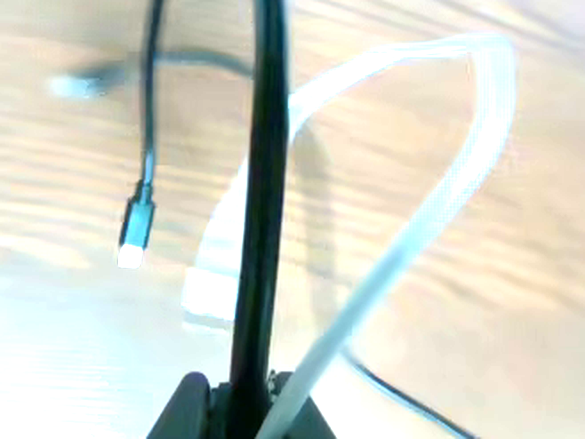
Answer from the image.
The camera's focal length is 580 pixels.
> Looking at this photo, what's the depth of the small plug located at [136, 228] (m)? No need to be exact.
The estimated depth of the small plug located at [136, 228] from the camera is 0.36 metres.
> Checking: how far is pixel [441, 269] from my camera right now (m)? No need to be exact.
In camera coordinates, pixel [441, 269] has a depth of 0.42 metres.
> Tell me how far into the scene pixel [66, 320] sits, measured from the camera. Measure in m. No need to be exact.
Along the camera's viewing axis, pixel [66, 320] is 0.34 metres out.
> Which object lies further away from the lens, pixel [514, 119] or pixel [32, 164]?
As for pixel [514, 119] and pixel [32, 164], the farther away is pixel [514, 119].
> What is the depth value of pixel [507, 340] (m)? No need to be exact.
The depth of pixel [507, 340] is 0.43 metres.
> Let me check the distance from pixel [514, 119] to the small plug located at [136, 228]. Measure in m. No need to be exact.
Pixel [514, 119] and the small plug located at [136, 228] are 0.30 metres apart.
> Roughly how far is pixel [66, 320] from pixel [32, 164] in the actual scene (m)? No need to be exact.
distance from pixel [66, 320] to pixel [32, 164] is roughly 0.10 metres
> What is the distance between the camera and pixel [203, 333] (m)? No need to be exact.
Pixel [203, 333] appears at a camera distance of 0.37 metres.
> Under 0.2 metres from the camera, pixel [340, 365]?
No.
